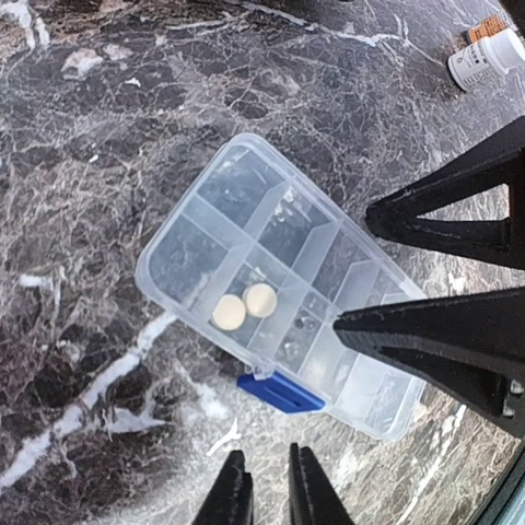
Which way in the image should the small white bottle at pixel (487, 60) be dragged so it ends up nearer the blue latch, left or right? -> left
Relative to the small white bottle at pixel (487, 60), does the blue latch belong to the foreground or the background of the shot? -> the foreground
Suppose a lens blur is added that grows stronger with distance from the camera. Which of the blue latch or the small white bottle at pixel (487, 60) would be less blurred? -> the blue latch
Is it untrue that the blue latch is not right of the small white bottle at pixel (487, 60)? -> no
